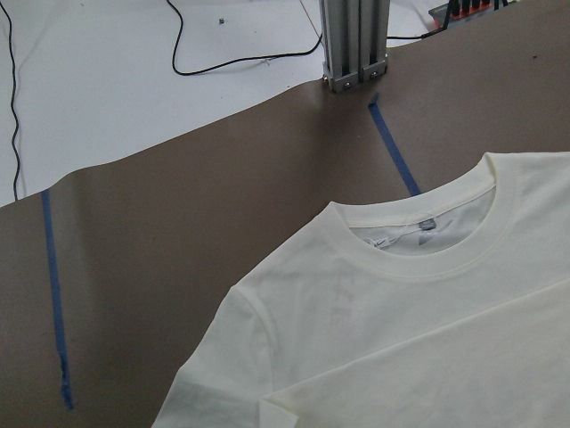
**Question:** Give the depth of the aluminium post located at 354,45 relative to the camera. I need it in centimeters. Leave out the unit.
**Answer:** 41.8

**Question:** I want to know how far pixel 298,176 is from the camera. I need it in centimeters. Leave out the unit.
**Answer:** 44.9

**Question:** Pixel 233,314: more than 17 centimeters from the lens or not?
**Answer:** Yep

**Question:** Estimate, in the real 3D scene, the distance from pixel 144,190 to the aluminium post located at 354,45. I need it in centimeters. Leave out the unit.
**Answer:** 28.0

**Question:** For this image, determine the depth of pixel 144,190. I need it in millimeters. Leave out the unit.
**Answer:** 477

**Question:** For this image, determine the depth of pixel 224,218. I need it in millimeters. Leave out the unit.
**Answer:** 446

